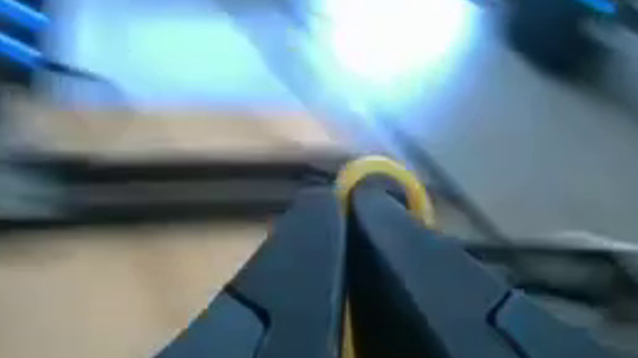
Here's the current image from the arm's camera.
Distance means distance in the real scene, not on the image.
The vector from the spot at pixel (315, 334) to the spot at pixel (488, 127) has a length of 2.8 m.
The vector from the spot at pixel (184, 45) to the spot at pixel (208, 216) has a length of 2.1 m.
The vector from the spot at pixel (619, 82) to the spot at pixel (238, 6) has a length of 1.6 m.
